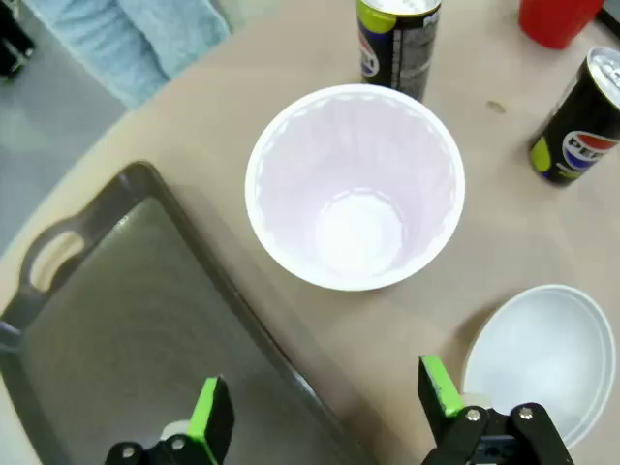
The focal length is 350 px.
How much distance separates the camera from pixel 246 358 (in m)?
0.238

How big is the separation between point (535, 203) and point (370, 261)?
0.138 metres

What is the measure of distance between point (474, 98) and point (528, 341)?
0.197 m

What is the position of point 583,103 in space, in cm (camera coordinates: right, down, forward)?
(15.8, -7.8, 14.7)

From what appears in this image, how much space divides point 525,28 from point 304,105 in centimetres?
28.6

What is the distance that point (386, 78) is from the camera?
213mm

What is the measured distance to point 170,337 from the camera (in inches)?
9.84

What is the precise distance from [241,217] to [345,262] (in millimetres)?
85

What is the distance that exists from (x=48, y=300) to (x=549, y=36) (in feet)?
1.831

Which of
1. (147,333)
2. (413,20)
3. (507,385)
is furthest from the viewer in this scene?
(147,333)

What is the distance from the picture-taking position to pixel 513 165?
0.786 feet

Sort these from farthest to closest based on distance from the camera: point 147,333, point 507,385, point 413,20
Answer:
point 147,333 → point 507,385 → point 413,20

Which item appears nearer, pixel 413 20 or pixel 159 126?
pixel 413 20

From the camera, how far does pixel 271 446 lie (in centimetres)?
22.0

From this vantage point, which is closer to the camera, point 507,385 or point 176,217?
point 507,385

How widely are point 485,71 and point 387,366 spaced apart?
261mm

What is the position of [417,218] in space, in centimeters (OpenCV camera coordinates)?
(6.5, -1.2, 20.6)

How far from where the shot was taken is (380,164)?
0.211 metres

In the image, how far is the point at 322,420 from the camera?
219 millimetres

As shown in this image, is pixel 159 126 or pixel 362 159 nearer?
pixel 362 159

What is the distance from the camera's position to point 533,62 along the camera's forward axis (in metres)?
0.257

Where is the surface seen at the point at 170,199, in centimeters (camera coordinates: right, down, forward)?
(-10.4, -2.9, 24.8)

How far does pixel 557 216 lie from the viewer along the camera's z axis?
0.225 m
